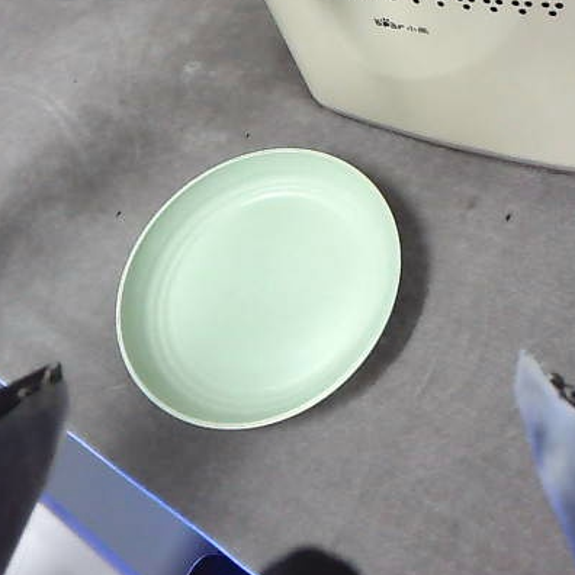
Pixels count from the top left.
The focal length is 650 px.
Distance the end effector must still advance to draw even with the cream toaster near (x=491, y=54)? Approx. 0.231 m.
What lateral offset do the fingertips have to make up to be aligned with the cream toaster near (x=491, y=54)? 0.098 m right.
Give me the depth of the mint-green plate near (x=260, y=286). Approx. 0.441 m.
Sideways distance, fingertips to the mint-green plate near (x=260, y=286)? 0.025 m left.
